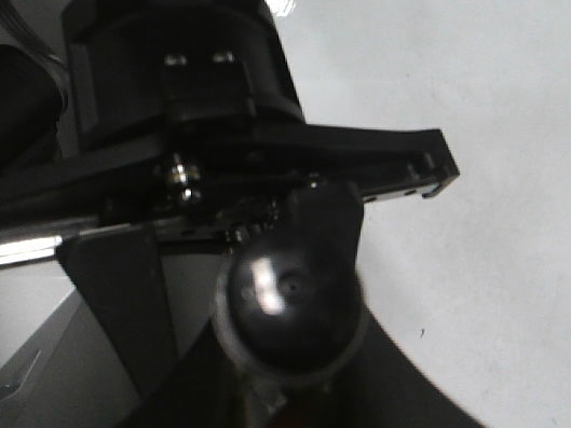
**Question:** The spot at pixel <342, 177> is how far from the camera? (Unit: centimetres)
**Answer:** Looks like 16 cm.

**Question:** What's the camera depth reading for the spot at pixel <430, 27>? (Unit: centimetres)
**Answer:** Roughly 37 cm from the viewpoint.

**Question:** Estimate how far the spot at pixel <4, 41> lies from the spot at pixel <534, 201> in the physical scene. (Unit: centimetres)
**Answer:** approx 33 cm

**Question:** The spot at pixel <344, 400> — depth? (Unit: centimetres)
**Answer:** Around 9 cm.

